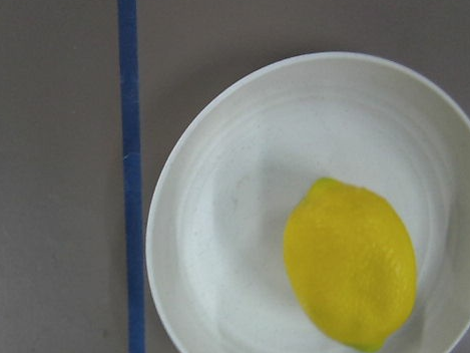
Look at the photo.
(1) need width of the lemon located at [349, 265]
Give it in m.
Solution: Something like 0.074 metres.
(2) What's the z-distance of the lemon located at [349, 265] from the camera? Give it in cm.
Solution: Estimated at 21.8 centimetres.
